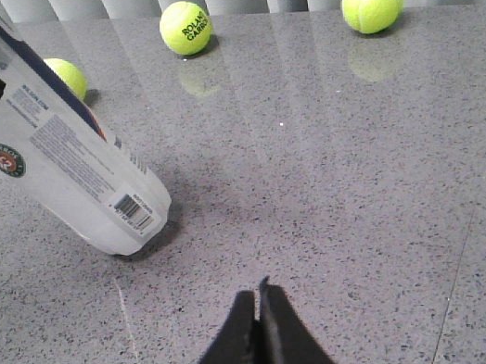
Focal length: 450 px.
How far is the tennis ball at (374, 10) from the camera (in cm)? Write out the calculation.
True size ≈ 6.2 cm
Edge pixels: (342, 10), (400, 10)
Size in the image = 400 - 342 = 58 px
Distance from the camera = focal length · true size / size in the image = 450 · 6.2 / 58 = 48.1 cm
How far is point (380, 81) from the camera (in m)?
0.450
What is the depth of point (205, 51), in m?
0.620
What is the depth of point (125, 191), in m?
0.305
